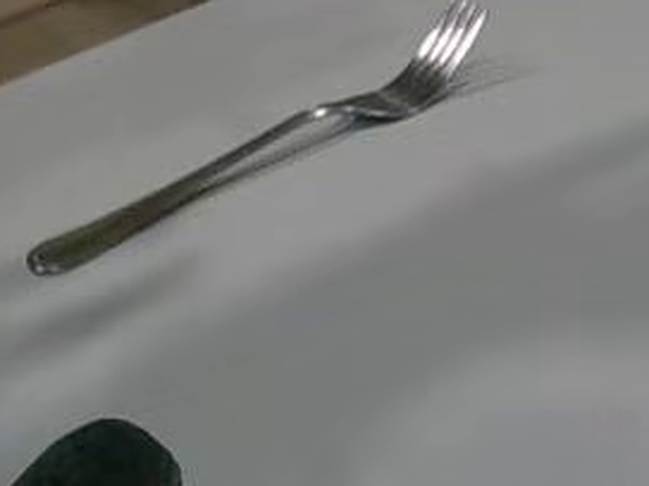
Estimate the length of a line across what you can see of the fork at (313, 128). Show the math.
Physical size ~ 20.5 cm
Endpoints: (75, 268), (481, 30)
Apparent size = sqrt((481 - 75)**2 + (268 - 30)**2) = 471 px
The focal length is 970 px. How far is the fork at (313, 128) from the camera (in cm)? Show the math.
Distance = focal length * physical size / apparent size = 970 * 20.5 / 471 = 42.2 cm
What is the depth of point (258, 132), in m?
0.421
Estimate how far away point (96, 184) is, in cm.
41.4
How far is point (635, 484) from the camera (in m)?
0.255
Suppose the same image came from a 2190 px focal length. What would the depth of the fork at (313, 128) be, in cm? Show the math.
Distance = focal length * physical size / apparent size = 2190 * 20.5 / 471 = 95.3 cm
